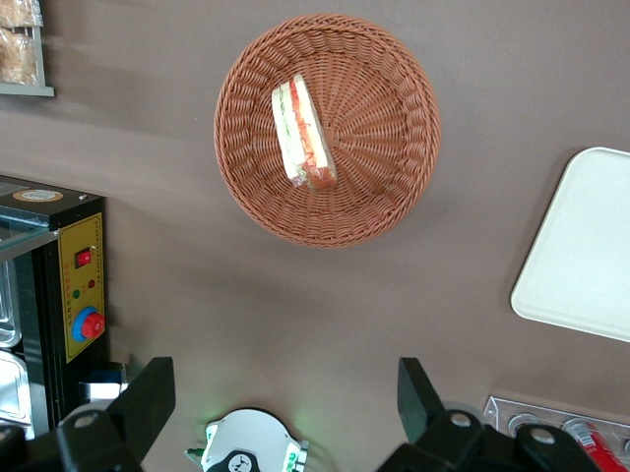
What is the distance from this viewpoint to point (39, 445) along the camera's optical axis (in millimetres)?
102

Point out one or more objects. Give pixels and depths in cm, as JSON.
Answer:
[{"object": "basket", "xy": [389, 129], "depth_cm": 51.6}, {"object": "sandwich", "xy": [303, 137], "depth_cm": 44.8}, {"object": "red button", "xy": [94, 325], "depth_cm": 62.5}]

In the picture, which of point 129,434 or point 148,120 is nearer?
point 129,434

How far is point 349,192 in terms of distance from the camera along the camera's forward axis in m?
0.555

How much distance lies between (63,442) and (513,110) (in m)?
0.566

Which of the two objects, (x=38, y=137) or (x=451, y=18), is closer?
(x=451, y=18)

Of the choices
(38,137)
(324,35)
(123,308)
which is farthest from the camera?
(123,308)

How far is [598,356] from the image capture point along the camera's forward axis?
0.605 m

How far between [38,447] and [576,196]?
618mm

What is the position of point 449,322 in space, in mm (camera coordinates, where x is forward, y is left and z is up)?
(617, -213, -131)

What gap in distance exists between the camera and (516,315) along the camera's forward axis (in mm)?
599

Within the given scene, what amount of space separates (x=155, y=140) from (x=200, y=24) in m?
0.177

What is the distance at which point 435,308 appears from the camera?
0.612 m

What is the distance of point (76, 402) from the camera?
0.653 m

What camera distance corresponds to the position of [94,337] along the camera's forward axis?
63.6cm

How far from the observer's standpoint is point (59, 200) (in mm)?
561

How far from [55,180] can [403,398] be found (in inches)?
26.79

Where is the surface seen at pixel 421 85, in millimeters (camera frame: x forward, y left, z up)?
(451, -123, 185)
